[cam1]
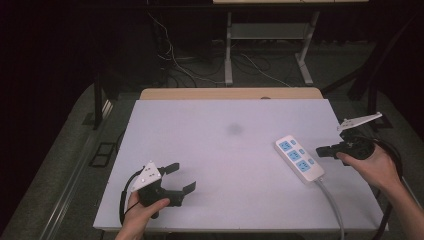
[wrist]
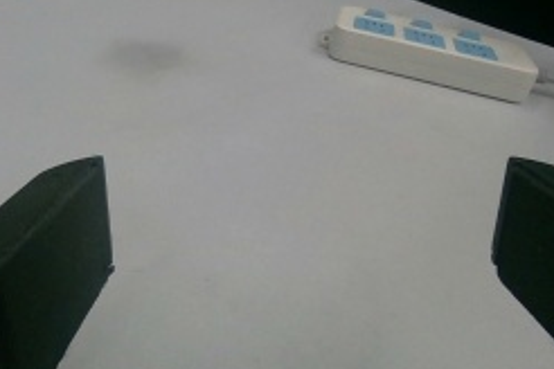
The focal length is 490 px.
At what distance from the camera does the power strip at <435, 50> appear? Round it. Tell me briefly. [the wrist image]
Looks like 38 centimeters.
